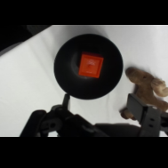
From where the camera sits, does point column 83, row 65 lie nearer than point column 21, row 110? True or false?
True
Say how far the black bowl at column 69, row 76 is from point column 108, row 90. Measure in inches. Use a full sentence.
The direct distance between the black bowl at column 69, row 76 and point column 108, row 90 works out to 4.8 inches.
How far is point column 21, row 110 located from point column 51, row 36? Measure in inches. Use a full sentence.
Point column 51, row 36 lies at a distance from point column 21, row 110 of about 11.9 inches.
